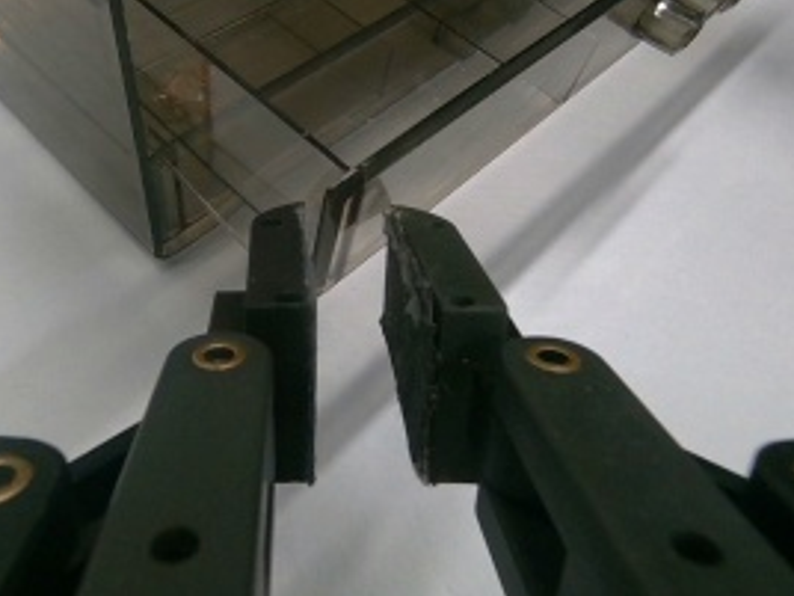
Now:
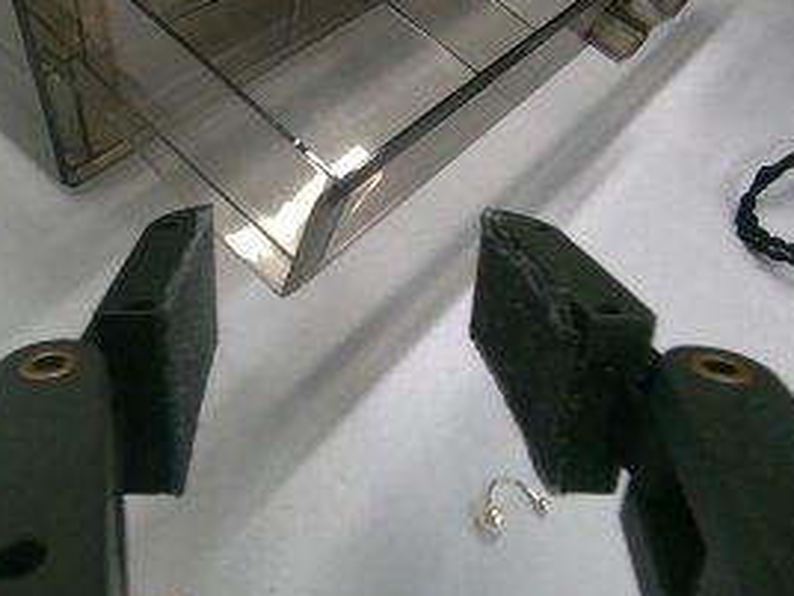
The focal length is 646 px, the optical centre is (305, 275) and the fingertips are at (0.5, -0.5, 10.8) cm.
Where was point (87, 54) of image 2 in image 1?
[188, 135]
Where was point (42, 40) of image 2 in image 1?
[149, 126]
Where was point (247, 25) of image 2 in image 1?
[343, 89]
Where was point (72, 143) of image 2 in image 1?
[168, 219]
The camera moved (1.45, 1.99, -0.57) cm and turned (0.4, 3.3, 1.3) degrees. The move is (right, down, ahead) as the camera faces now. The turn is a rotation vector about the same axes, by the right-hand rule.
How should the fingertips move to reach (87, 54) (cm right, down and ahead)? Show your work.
Match in image 1: (188, 135)
Lens distortion: small
With the camera's turn undone = (188, 135) rotated by (-0.4, -3.3, -1.3) degrees = (146, 141)
Shift in y = 141 - 54 = 87 px
Pixels from centre = 141 - 275 = -134 px
Depth = (focal length × move down - pixels from centre × move ahead) / shift = (646 × 1.99 - (-134) × (-0.57)) / 87 = (1285.54 - 76.38) / 87 = 1209.16 / 87 = 13.9 cm
Right of the camera = (x - centre x) × depth / focal length = (87 - 305) × 13.9 / 646 = -4.7 cm
Down from the camera = (y - centre y) × depth / focal length = (54 - 275) × 13.9 / 646 = -4.8 cm
Offset = (right, down, depth) - fingertips = (-4.7, -4.8, 13.9) - (0.5, -0.5, 10.8) = (-5.2, -4.3, 3.1) cm
Would closing now pinch that exact spot? no
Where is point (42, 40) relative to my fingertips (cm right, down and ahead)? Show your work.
Match in image 1: (149, 126)
Lens distortion: small
With the camera's turn undone = (149, 126) rotated by (-0.4, -3.3, -1.3) degrees = (106, 132)
Shift in y = 132 - 40 = 92 px
Pixels from centre = 132 - 275 = -143 px
Depth = (focal length × move down - pixels from centre × move ahead) / shift = (646 × 1.99 - (-143) × (-0.57)) / 92 = (1285.54 - 81.51) / 92 = 1204.03 / 92 = 13.1 cm
Right of the camera = (x - centre x) × depth / focal length = (42 - 305) × 13.1 / 646 = -5.3 cm
Down from the camera = (y - centre y) × depth / focal length = (40 - 275) × 13.1 / 646 = -4.8 cm
Offset = (right, down, depth) - fingertips = (-5.3, -4.8, 13.1) - (0.5, -0.5, 10.8) = (-5.8, -4.3, 2.3) cm
Would closing now pinch that exact spot? no
